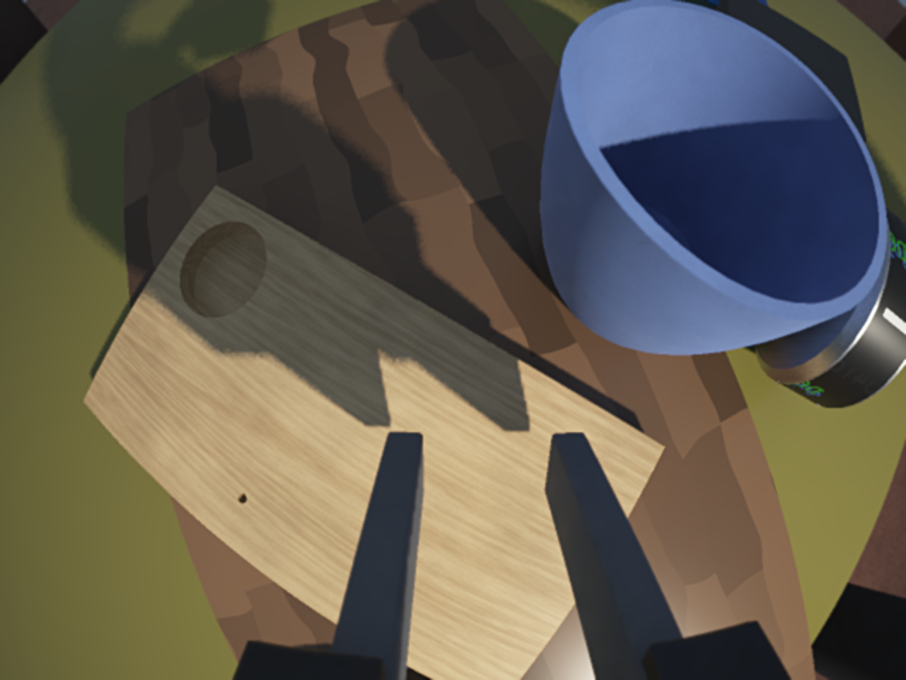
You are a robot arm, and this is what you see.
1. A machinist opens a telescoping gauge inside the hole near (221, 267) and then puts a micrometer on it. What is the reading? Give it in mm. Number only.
43
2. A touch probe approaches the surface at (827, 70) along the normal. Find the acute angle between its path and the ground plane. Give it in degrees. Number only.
90
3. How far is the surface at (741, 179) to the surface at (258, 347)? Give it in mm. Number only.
198
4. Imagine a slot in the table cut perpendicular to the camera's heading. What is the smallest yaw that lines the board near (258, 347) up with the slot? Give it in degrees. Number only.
31
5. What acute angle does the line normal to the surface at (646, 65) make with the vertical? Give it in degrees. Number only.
87
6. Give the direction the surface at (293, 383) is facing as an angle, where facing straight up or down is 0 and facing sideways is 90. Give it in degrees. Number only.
0
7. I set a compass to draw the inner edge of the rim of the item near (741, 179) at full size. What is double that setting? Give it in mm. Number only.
93
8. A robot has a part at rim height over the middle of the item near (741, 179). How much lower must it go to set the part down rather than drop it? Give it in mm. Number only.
95
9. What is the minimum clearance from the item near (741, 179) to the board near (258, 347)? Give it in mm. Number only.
22
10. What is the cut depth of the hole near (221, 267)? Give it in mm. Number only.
12
